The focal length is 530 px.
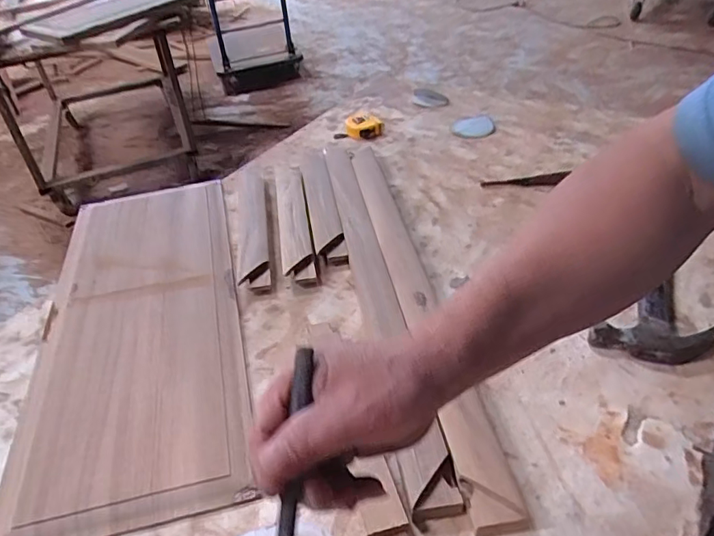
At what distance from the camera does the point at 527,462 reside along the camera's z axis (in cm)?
53.4

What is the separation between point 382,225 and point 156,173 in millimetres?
1852

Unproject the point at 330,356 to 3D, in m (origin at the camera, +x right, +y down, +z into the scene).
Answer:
(-0.015, 0.048, 0.289)

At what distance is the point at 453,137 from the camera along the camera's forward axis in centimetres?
110.7

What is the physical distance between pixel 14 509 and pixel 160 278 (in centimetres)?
35.3

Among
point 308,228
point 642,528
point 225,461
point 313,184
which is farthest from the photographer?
point 313,184

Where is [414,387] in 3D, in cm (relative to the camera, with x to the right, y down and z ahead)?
(3.0, 6.3, 28.4)

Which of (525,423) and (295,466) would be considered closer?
(295,466)

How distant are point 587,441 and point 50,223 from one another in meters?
2.27

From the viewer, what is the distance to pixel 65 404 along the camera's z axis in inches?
23.97

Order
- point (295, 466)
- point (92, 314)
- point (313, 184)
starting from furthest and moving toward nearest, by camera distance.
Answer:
point (313, 184), point (92, 314), point (295, 466)

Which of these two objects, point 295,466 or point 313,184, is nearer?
point 295,466

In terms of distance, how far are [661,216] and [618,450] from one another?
28.9 cm

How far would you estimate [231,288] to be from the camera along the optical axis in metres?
0.76

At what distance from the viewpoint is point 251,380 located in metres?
0.63

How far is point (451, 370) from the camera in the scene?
1.000 feet

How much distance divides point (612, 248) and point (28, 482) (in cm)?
57.9

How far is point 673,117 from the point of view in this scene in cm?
35.1

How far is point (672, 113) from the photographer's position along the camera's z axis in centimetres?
35.4

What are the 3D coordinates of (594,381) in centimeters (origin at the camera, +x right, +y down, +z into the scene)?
(26.4, 12.6, 61.2)

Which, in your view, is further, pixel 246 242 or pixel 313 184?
pixel 313 184

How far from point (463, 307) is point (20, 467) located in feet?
1.69

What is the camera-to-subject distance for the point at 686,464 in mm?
525
